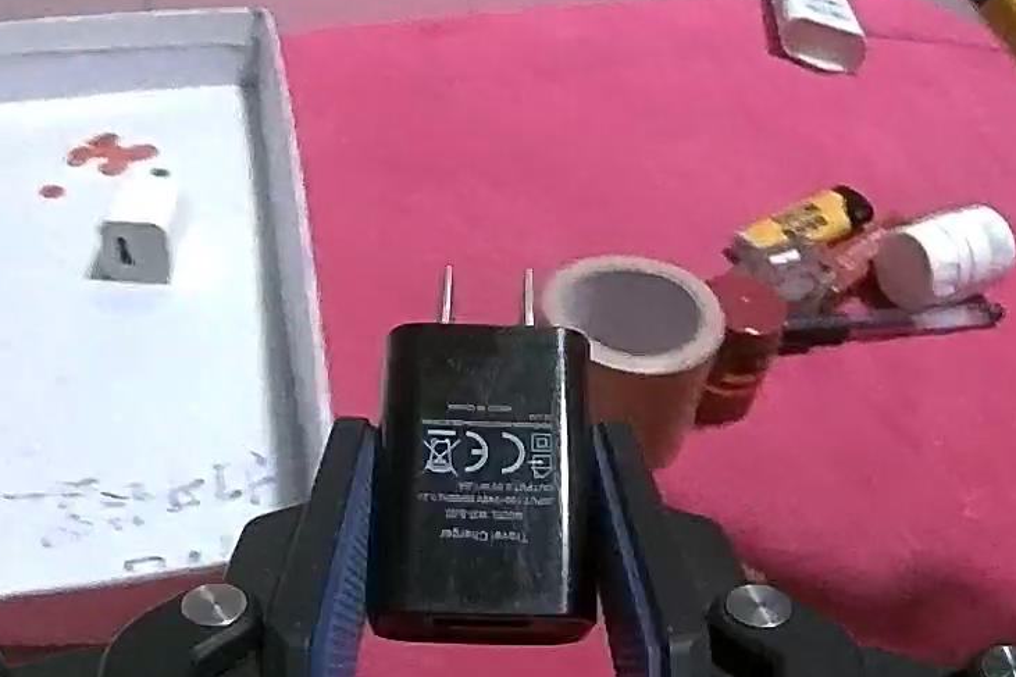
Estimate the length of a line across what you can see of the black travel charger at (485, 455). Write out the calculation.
True size ≈ 2.7 cm
Edge pixels: (381, 455), (590, 455)
Size in the image = 590 − 381 = 209 px
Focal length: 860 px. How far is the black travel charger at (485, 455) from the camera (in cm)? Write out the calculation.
Depth = focal length × true size ÷ size in the image = 860 × 2.7 ÷ 209 = 11.1 cm
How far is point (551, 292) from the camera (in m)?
0.238
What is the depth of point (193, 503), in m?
0.222
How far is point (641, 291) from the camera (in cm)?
25.1
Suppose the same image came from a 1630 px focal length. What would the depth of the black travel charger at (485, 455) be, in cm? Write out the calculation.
Depth = focal length × true size ÷ size in the image = 1630 × 2.7 ÷ 209 = 21.1 cm
